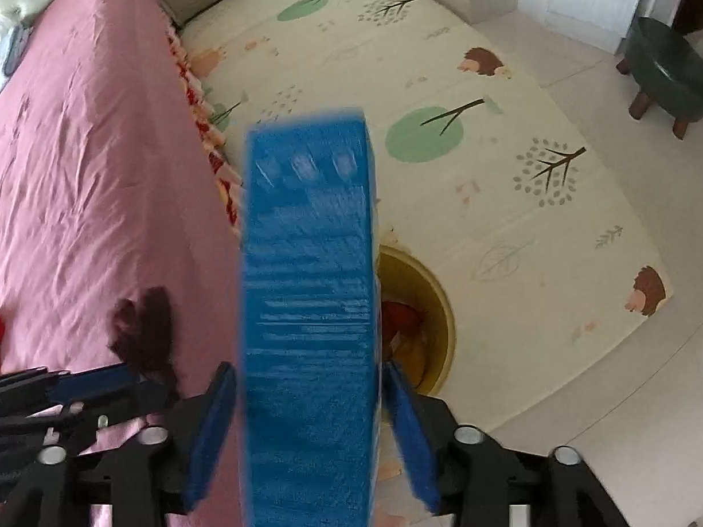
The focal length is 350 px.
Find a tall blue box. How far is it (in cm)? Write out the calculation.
Location: (311, 342)
Edge pixels: (239, 345), (380, 348)
Span in pixels = √((380 - 239)² + (348 - 345)²) = 141 px
Physical span ≈ 4.3 cm
Distance from the camera = focal length · physical span / span in pixels = 350 · 4.3 / 141 = 10.7 cm
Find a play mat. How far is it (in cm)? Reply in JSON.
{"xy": [483, 124], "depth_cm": 74.4}
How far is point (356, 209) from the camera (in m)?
0.102
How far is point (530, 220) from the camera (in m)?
0.672
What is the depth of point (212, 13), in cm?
119.6
